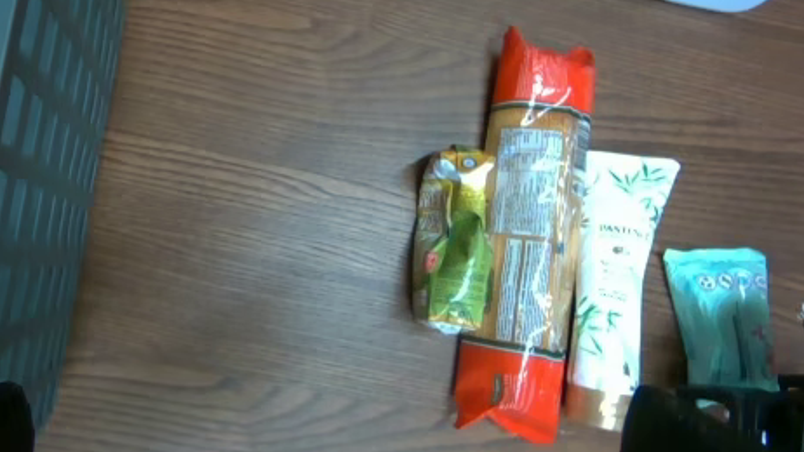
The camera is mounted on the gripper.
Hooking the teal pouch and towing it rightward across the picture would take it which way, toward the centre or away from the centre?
away from the centre

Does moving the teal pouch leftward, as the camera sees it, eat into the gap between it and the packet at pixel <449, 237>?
yes

